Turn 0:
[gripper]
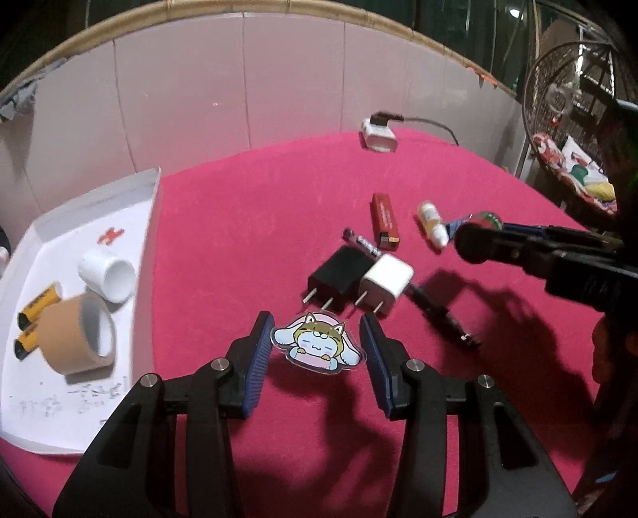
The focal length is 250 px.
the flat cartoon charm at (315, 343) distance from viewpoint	10.5 cm
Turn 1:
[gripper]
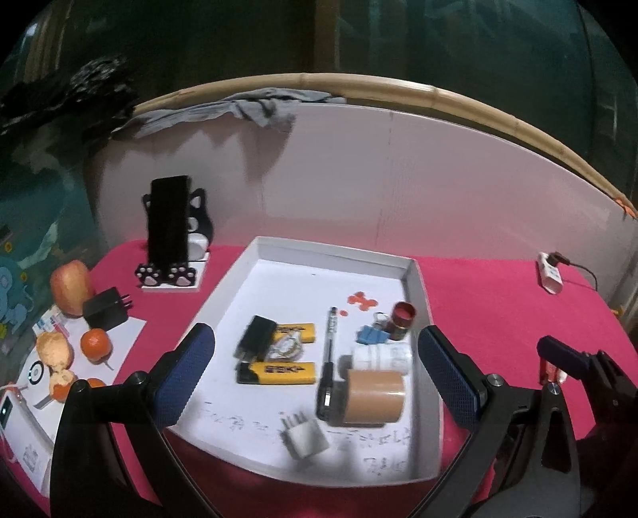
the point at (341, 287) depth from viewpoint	34.8 cm
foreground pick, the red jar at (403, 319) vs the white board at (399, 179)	the red jar
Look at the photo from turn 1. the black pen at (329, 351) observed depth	25.6 cm
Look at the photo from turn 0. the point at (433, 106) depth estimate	54.0 cm
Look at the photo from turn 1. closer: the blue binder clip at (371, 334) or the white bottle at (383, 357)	the white bottle
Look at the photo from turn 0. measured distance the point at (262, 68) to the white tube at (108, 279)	36.0 cm
